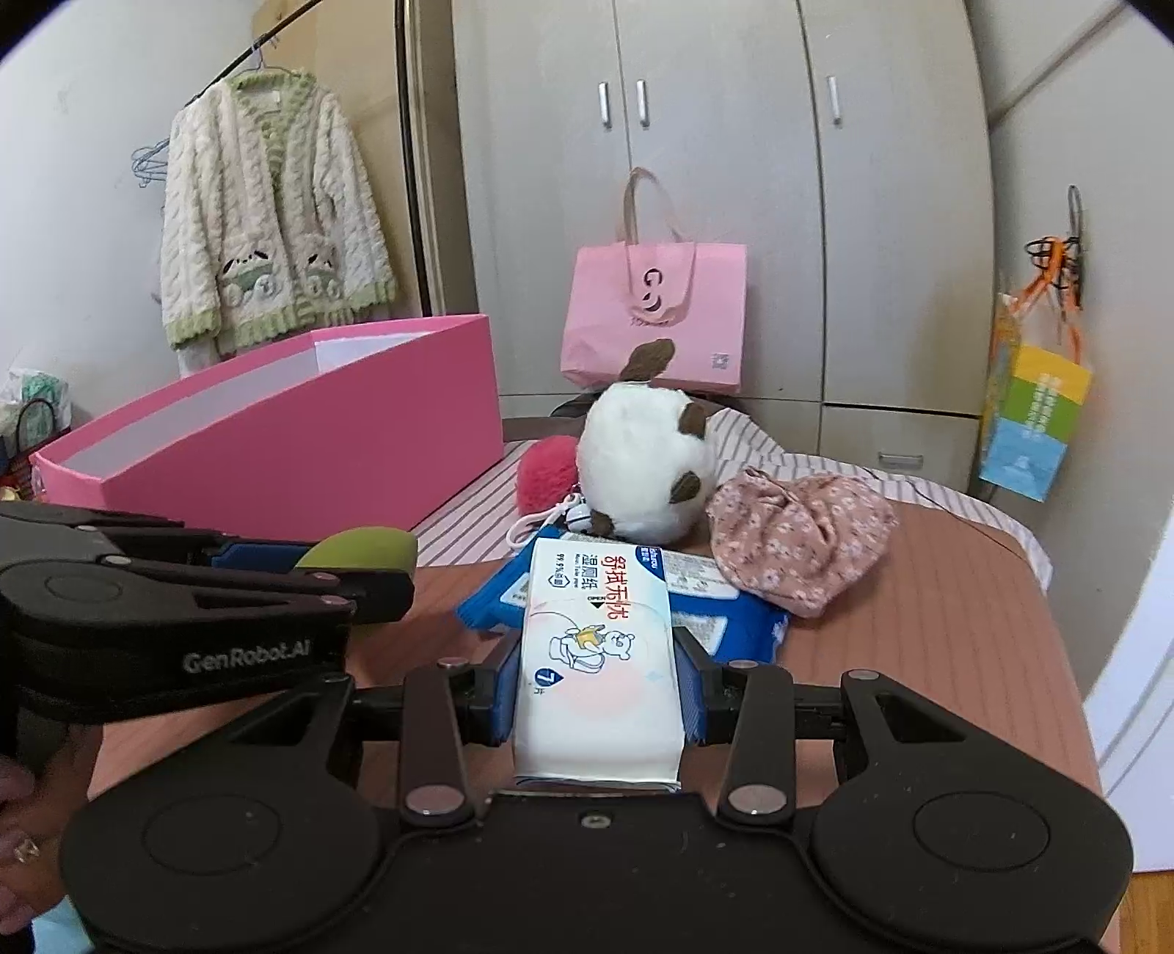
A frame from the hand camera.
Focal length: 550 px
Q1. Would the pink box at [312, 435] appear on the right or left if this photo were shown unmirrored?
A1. left

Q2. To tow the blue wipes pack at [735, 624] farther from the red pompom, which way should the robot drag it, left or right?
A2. right

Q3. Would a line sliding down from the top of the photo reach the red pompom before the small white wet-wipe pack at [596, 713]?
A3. yes

